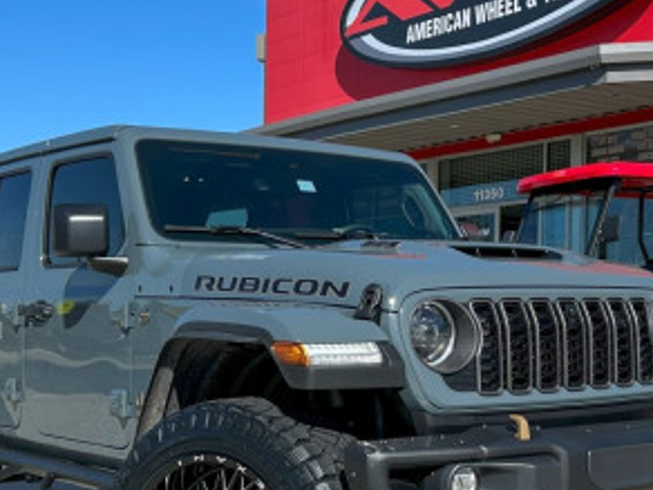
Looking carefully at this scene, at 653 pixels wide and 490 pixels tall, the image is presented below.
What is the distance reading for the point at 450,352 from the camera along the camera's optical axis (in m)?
3.31

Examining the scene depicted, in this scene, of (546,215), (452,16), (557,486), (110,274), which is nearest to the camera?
(557,486)

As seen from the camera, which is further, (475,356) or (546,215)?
(546,215)

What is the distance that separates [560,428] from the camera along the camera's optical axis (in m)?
3.48

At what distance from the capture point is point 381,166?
515 cm

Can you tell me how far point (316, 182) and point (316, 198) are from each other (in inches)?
4.2

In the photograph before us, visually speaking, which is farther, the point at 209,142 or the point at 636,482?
the point at 209,142

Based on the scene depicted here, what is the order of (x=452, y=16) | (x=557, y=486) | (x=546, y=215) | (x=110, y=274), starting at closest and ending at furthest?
1. (x=557, y=486)
2. (x=110, y=274)
3. (x=546, y=215)
4. (x=452, y=16)

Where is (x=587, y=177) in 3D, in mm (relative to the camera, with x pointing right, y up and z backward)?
(2070, 532, -8935)

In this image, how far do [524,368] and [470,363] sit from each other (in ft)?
0.70

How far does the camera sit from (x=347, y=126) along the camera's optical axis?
680 inches

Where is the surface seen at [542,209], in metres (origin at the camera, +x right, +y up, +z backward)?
(1.88, 0.31, -9.78)

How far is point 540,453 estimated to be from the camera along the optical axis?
3141 millimetres

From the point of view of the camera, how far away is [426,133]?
1735 cm

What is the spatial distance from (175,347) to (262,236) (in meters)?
0.68

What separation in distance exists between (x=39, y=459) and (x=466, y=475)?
2.33 meters

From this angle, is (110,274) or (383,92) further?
(383,92)

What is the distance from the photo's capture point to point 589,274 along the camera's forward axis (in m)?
3.77

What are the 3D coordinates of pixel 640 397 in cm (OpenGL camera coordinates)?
(105, -51, -373)

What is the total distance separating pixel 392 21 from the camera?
19022 mm

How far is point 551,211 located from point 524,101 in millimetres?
4919

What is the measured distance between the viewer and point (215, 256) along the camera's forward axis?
3993 mm

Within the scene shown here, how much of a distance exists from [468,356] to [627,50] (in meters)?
10.1
